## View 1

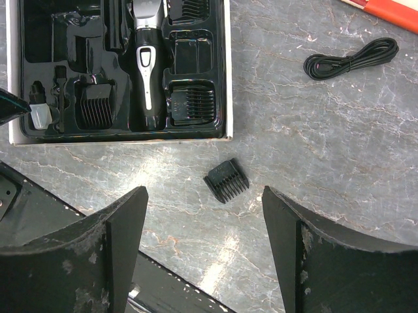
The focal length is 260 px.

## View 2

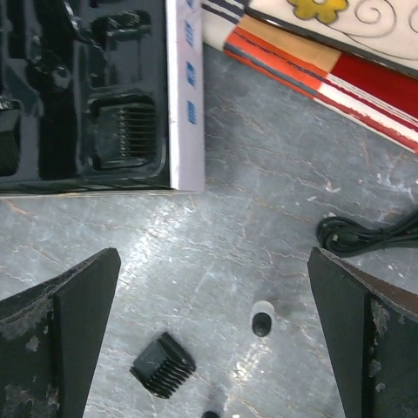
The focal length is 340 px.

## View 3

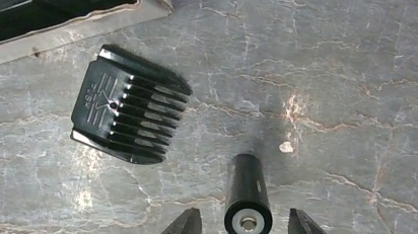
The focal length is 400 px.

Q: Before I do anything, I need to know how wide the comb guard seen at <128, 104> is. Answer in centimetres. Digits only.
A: 5
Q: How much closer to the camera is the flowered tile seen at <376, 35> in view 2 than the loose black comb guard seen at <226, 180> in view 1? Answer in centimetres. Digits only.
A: 7
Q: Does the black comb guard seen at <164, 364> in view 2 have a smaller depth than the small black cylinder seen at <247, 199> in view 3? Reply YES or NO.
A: NO
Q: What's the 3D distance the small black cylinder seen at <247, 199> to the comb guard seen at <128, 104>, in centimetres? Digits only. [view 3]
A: 8
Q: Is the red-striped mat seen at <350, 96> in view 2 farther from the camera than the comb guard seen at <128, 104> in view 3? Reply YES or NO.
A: YES
